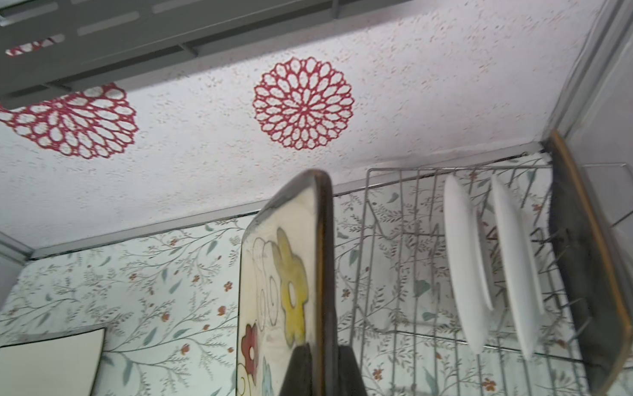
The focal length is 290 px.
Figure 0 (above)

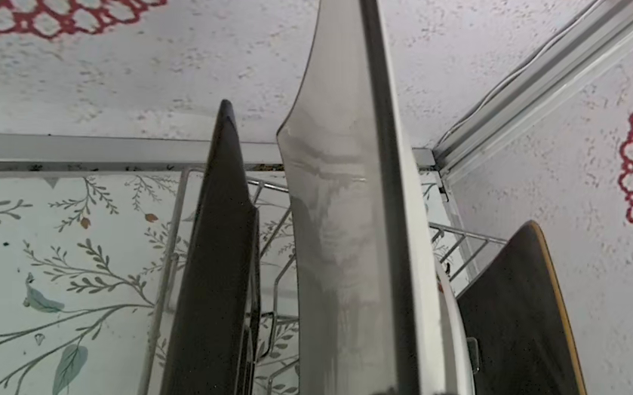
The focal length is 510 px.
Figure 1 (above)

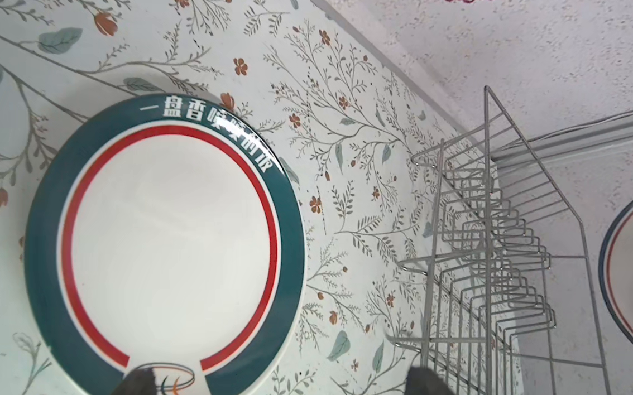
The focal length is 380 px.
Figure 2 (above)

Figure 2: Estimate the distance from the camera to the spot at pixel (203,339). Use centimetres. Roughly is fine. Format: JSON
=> {"value_cm": 26}
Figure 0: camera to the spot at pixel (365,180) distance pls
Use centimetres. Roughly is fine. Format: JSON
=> {"value_cm": 59}
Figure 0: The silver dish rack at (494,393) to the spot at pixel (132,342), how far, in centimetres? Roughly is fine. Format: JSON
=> {"value_cm": 55}
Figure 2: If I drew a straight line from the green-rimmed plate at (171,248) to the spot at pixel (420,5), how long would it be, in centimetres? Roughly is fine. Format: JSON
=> {"value_cm": 44}
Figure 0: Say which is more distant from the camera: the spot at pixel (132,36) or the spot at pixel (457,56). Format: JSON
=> {"value": "spot at pixel (457,56)"}
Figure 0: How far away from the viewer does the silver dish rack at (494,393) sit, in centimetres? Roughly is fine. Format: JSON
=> {"value_cm": 34}
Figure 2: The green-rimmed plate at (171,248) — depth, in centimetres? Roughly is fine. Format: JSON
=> {"value_cm": 26}
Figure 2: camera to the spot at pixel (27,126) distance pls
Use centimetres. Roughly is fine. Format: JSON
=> {"value_cm": 21}
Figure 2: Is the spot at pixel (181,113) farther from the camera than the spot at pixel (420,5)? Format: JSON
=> {"value": false}
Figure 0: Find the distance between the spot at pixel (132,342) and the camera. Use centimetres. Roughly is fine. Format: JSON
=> {"value_cm": 50}
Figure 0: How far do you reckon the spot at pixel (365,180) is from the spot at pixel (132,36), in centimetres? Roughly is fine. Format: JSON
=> {"value_cm": 43}
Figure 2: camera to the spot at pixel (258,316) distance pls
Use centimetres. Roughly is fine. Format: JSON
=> {"value_cm": 29}
